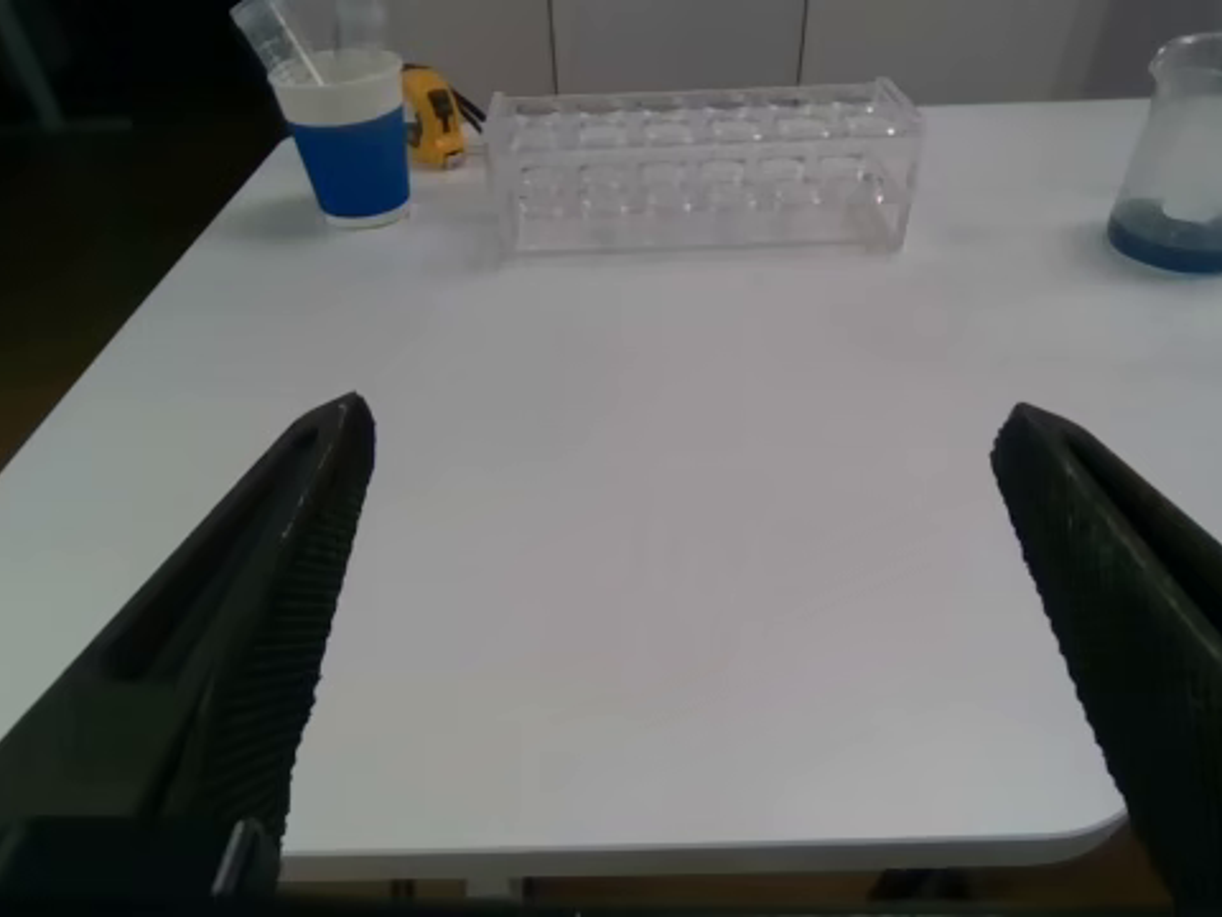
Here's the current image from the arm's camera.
[INFO] the blue paper cup at 342,113 measured width (cm): 6.4
[INFO] true length of the blue paper cup at 342,113 (cm): 9.8
[INFO] the blue paper cup at 342,113 camera range (cm): 47.4
